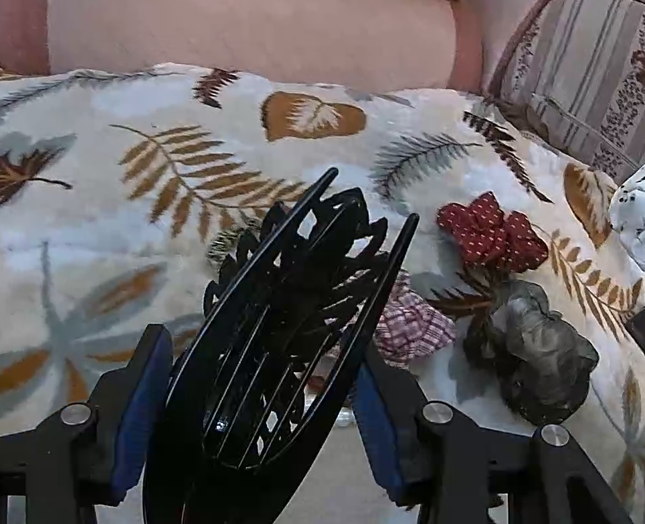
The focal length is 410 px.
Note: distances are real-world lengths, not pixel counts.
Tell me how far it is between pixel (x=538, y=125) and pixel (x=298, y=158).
18.7 in.
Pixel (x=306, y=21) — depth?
19.6 in.
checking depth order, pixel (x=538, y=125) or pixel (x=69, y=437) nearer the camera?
Pixel (x=69, y=437).
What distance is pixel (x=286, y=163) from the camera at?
13.2 in.
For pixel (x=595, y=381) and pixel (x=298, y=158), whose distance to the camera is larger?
Pixel (x=298, y=158).
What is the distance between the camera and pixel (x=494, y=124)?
21.6 in.
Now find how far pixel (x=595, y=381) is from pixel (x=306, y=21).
21.1 in.
